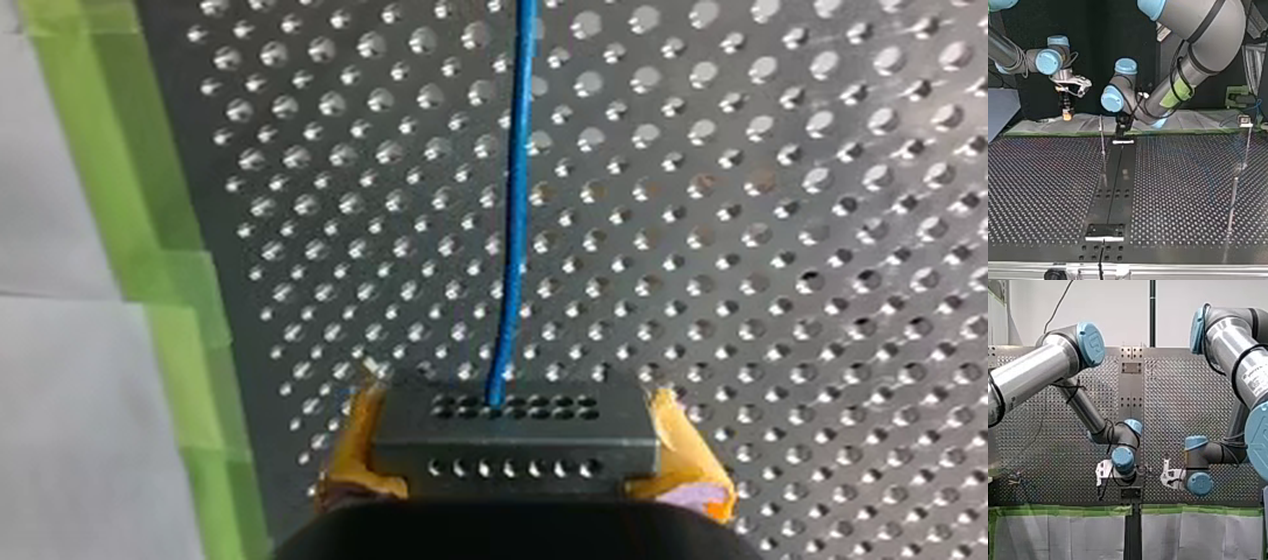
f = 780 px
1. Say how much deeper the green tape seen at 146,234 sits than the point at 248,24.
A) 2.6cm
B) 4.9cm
B)
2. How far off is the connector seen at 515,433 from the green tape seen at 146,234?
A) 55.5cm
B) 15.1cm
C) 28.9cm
C)
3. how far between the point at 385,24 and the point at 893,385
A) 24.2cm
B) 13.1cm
A)
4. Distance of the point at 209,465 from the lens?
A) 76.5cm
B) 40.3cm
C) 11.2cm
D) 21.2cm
B)
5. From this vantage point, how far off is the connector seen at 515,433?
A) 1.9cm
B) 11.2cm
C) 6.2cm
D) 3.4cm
B)
